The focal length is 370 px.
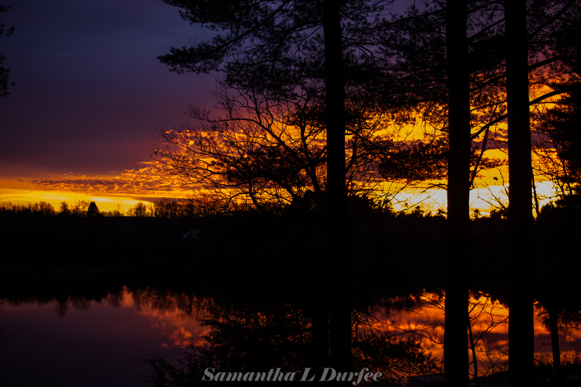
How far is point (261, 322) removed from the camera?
30.4ft

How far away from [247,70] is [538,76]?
503cm

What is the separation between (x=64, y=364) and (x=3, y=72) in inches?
875

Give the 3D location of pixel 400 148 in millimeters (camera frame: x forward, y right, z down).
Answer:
(7012, 2095, -862)

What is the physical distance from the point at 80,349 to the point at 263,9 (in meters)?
26.3

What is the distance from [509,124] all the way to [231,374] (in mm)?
7244

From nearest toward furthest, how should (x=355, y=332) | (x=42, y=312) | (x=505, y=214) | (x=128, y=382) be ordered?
(x=505, y=214), (x=355, y=332), (x=128, y=382), (x=42, y=312)

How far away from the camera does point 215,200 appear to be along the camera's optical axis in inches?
341

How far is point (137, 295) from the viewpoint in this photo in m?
36.1

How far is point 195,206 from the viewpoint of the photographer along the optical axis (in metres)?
8.66

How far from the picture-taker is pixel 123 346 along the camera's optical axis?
81.4 feet

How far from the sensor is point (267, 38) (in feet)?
22.0

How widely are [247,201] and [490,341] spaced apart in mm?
16484

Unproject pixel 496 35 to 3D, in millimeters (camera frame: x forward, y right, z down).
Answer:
(5789, 3248, -2480)

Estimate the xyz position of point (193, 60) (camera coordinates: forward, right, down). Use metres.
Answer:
(6.57, -1.74, -2.37)

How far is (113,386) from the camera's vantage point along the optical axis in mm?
18875

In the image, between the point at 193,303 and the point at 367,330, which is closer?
the point at 367,330

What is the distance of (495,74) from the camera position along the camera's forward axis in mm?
5895

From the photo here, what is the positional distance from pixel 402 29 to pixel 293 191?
155 inches

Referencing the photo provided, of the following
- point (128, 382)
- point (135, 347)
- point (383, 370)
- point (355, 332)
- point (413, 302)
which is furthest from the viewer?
point (135, 347)

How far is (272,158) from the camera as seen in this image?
743 cm

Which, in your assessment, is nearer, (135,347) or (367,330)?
(367,330)
